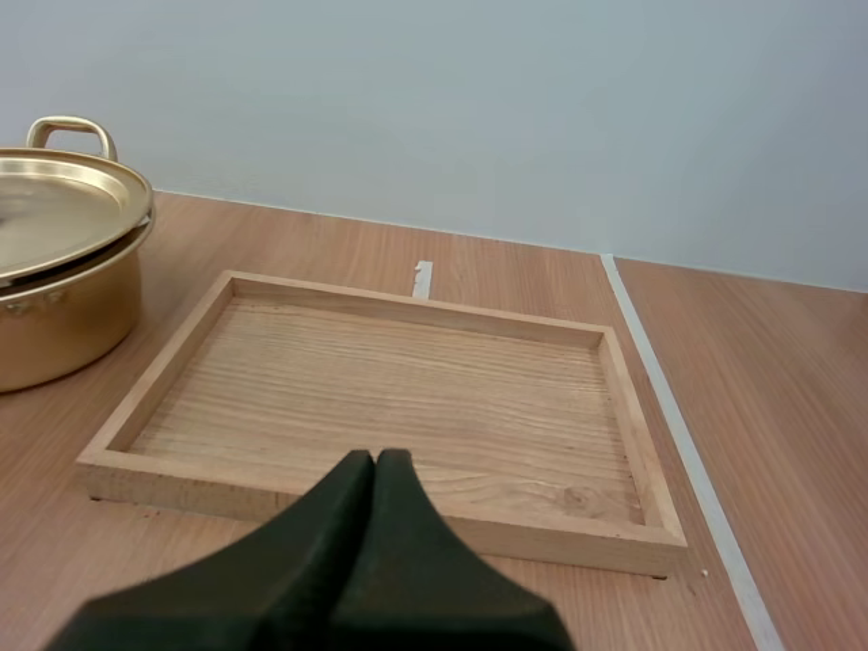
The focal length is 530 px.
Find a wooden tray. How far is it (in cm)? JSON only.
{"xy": [285, 376], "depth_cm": 29.5}
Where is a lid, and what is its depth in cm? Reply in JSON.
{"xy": [68, 202], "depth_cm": 28.8}
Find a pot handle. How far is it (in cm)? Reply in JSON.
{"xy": [56, 122], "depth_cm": 33.7}
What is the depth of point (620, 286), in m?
0.45
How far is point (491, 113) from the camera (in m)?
0.42
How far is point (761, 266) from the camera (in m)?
0.49
